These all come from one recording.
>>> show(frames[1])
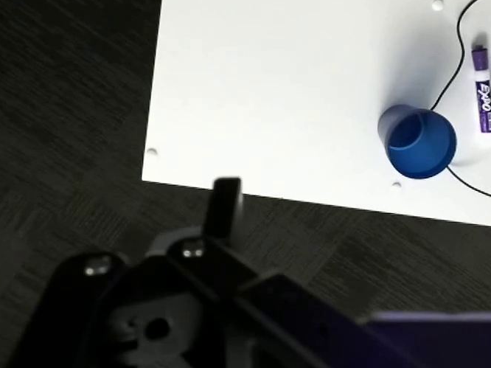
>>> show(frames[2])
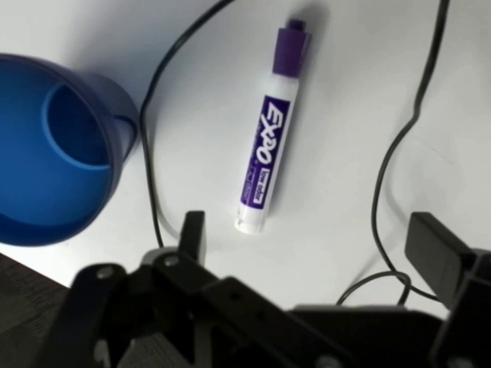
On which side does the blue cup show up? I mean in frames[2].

Left

